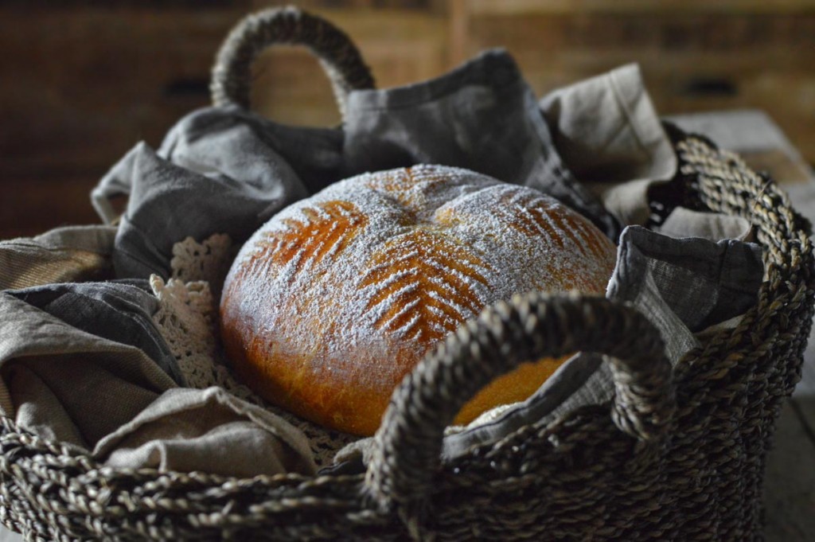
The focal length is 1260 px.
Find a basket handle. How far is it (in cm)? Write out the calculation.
Location: (502, 356)
Opposite edges: (375, 437), (653, 327)
Size in pixels = √((653 - 375)² + (437 - 327)²) = 299 px
Real size ≈ 12.6 cm
Distance = focal length × real size / size in pixels = 1260 × 12.6 / 299 = 53.1 cm
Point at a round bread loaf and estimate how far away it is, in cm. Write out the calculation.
Location: (394, 286)
Opposite edges: (224, 341), (589, 224)
Size in pixels = √((589 - 224)² + (341 - 224)²) = 383 px
Real size ≈ 21.3 cm
Distance = focal length × real size / size in pixels = 1260 × 21.3 / 383 = 70.1 cm
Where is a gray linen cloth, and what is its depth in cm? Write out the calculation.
Location: (307, 161)
Opposite edges: (95, 201), (540, 120)
Size in pixels = √((540 - 95)² + (201 - 120)²) = 452 px
Real size ≈ 31.8 cm
Distance = focal length × real size / size in pixels = 1260 × 31.8 / 452 = 88.6 cm
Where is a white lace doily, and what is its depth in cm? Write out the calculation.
Location: (203, 260)
Opposite edges: (169, 266), (234, 255)
Size in pixels = √((234 - 169)² + (266 - 255)²) = 66 px
Real size ≈ 4.2 cm
Distance = focal length × real size / size in pixels = 1260 × 4.2 / 66 = 80.2 cm
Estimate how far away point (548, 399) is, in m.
0.603
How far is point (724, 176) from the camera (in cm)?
82.0
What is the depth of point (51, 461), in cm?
58.6
